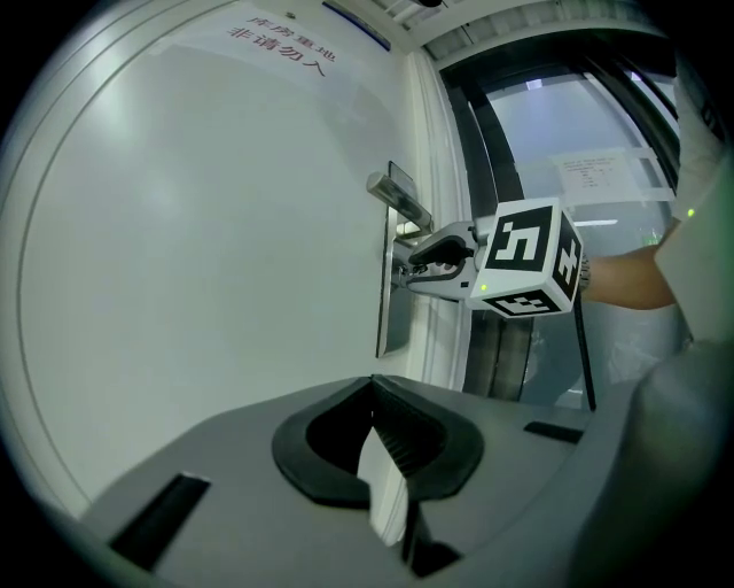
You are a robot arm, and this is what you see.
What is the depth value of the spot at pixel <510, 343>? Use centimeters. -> 47.7 cm
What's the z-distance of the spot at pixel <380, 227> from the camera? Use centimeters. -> 24.8 cm
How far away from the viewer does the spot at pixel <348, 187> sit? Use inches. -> 8.2 in
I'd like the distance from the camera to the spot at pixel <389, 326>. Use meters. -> 0.254 m
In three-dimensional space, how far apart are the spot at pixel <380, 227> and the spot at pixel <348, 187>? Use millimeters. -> 74 mm
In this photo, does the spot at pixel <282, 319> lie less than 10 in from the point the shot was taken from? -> yes
